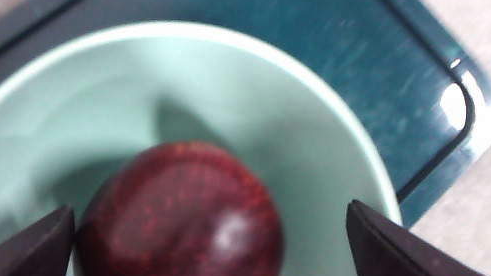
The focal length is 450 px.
Question: how should the end effector move to reach the bowl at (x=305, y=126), relative to itself
Give it in centimeters. Number only. Use signs: + is right and up and forward.
Answer: [2.7, 1.7, 2.3]

Question: How far am I from the plum, measured at the fingertips in centimeters? Number only.
Answer: 1.7

